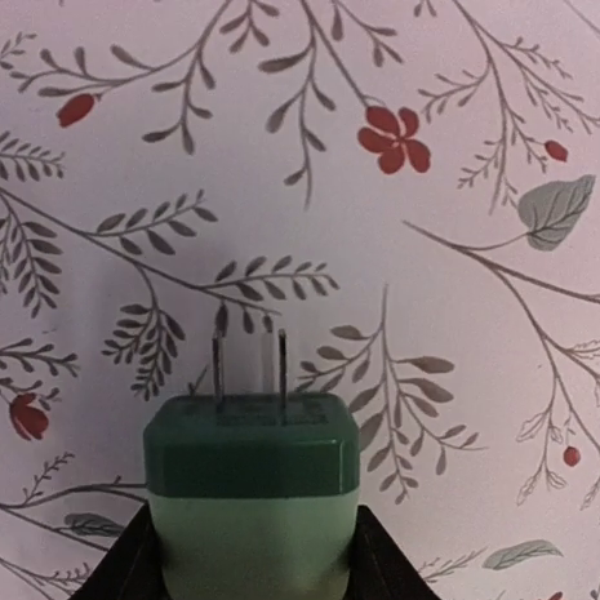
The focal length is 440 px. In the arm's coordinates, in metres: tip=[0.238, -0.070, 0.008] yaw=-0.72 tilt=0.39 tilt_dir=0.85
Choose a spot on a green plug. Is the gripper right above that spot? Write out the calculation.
Green plug: at (253, 474)
Where the gripper would land: (256, 530)
Offset right in the image ≈ -0.001 m
Offset up in the image ≈ 0.023 m
Image right, in the arm's axes = (cos(yaw), sin(yaw)) = (cos(-0.72), sin(-0.72)) = (0.752, -0.659)
Image up, in the arm's axes = (-sin(yaw), cos(yaw)) = (0.659, 0.752)
Move = offset right * image right + offset up * image up = -0.001 * (0.752, -0.659) + 0.023 * (0.659, 0.752) = (0.014, 0.018) m
Goal = tip + move = (0.238, -0.070) + (0.014, 0.018) = (0.252, -0.052) m
Length of the move = sqrt(0.014^2 + 0.018^2) = 0.023 m
Lined up (within 0.02 m)? 0.023 >= 0.02, so no
